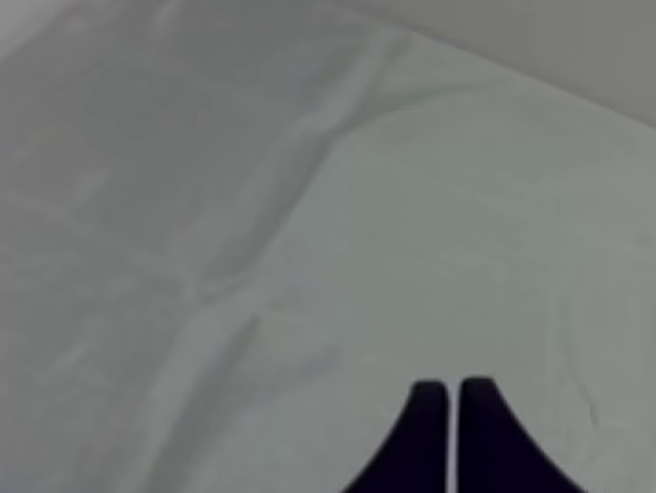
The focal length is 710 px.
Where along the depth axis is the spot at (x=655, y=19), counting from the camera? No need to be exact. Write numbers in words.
fifty-five centimetres

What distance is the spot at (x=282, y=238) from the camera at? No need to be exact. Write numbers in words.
forty-one centimetres

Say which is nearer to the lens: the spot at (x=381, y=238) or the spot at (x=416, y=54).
the spot at (x=381, y=238)

